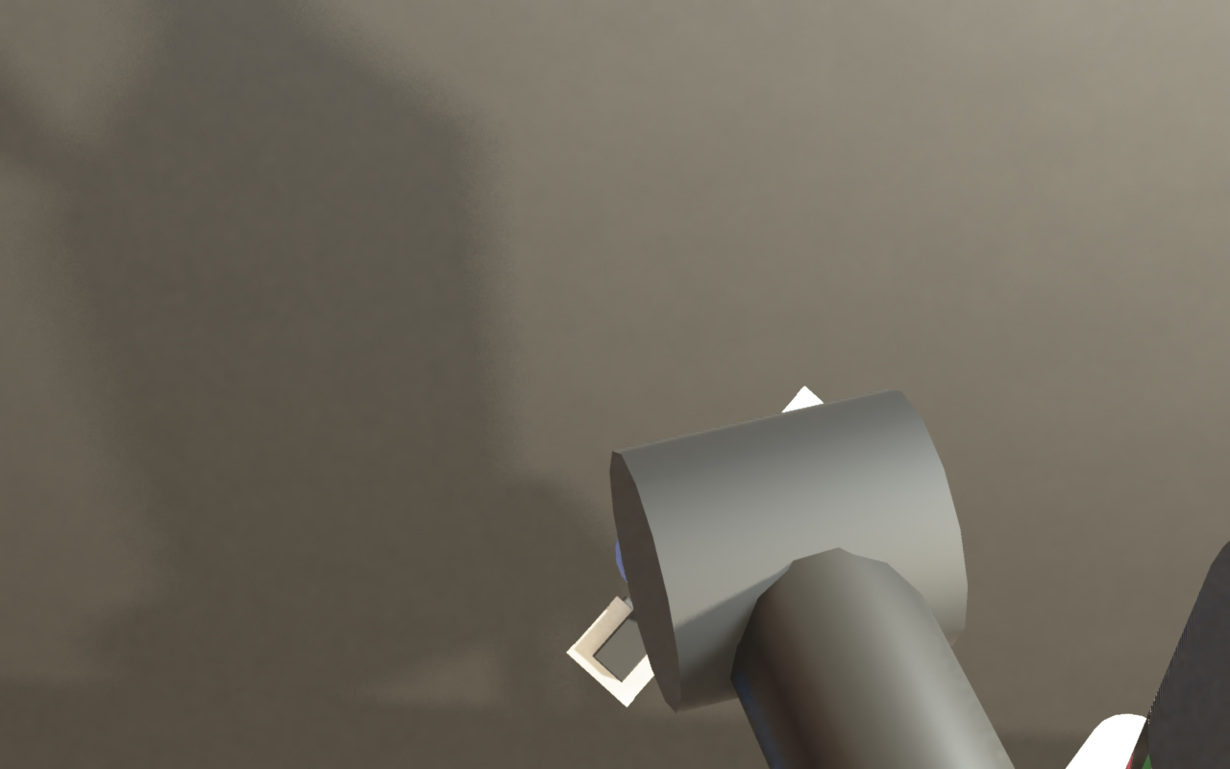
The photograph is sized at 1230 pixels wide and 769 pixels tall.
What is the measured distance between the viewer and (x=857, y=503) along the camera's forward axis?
438mm

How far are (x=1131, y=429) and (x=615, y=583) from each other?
378 mm

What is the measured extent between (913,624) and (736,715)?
1.171 metres

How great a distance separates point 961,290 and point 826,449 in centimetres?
72.8

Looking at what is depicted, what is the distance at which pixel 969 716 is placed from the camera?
41.4 cm

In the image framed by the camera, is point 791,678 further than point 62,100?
No

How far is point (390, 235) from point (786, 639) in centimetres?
75.2

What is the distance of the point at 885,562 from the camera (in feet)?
1.437

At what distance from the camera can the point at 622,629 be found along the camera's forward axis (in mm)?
641

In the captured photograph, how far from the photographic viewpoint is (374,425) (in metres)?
1.298

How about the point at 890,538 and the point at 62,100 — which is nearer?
the point at 890,538

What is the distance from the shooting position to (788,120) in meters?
1.055

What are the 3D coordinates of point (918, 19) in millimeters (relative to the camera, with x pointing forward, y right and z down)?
(993, 145, -175)

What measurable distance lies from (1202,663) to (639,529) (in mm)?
225

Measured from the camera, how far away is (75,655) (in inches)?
61.84

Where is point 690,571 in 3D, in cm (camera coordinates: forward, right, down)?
(43.2, 1.6, 3.9)

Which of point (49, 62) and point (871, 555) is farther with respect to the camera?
point (49, 62)

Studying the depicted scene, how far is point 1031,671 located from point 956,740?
1122 mm

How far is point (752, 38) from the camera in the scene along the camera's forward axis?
3.316 ft

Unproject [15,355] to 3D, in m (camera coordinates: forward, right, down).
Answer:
(1.263, -0.365, -0.018)

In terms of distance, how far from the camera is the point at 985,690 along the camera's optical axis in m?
1.523
